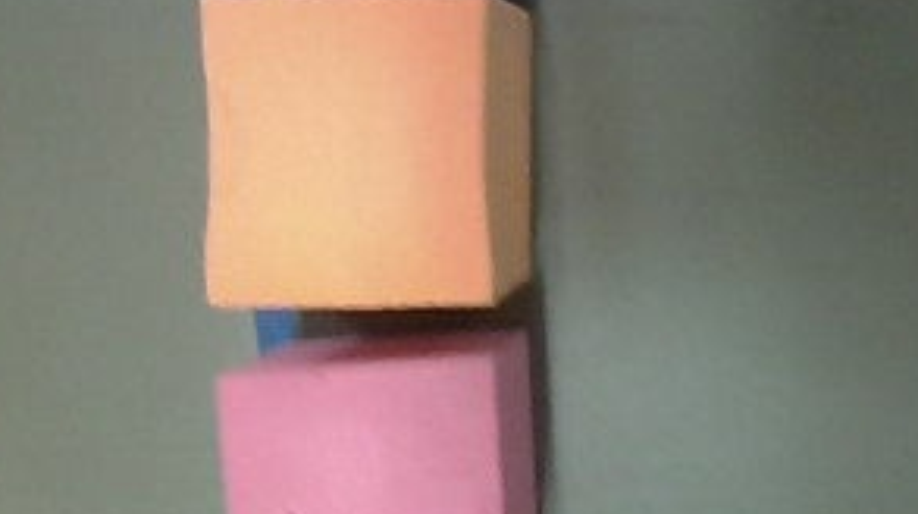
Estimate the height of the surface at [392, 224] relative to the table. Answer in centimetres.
~5.9 cm
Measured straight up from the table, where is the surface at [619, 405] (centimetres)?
~0.0 cm
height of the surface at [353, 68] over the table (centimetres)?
~5.9 cm
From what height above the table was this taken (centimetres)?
~34.9 cm
